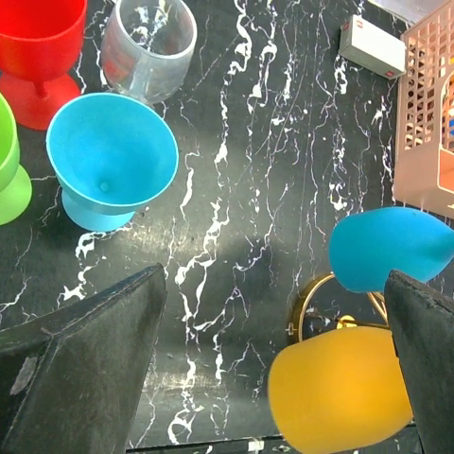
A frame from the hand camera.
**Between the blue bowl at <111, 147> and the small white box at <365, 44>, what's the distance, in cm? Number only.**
44.4

